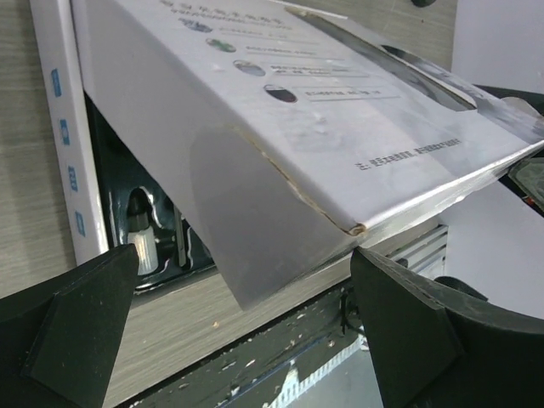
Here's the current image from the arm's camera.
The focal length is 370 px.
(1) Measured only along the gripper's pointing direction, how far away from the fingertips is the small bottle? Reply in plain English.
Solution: Roughly 6cm.
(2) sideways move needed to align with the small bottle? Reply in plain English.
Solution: Approximately 7cm left.
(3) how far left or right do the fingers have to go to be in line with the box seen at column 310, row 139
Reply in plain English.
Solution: Approximately 2cm right.
